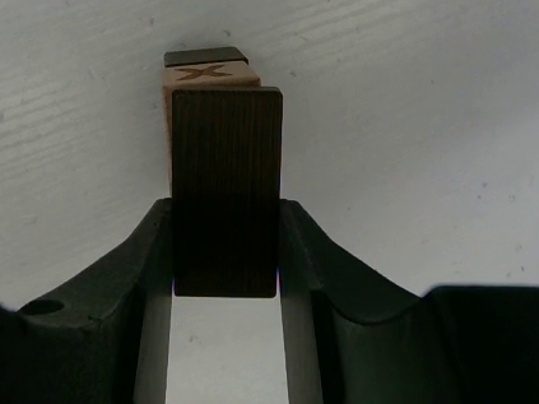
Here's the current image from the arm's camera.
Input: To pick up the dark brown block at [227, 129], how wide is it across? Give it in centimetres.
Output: About 2.9 cm across.
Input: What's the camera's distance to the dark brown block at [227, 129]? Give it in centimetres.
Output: 13.2 cm or so.
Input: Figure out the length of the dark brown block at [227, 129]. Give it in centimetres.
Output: 5.9 cm end to end.
